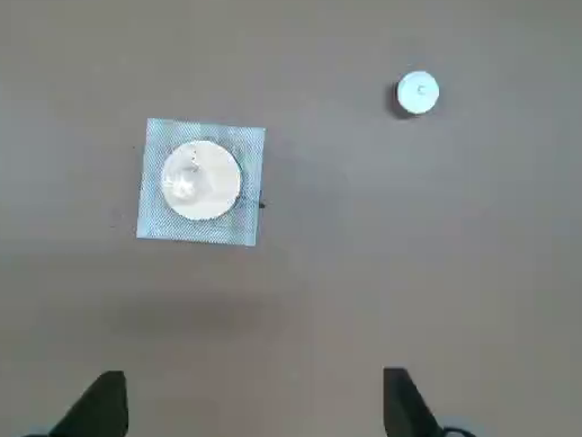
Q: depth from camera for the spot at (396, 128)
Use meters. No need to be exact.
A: Approximately 0.59 meters.
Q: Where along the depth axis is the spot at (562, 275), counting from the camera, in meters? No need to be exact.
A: Approximately 0.60 meters.
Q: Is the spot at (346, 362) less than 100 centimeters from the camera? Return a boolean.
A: True
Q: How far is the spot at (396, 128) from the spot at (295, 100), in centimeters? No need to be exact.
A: Approximately 14 centimeters.
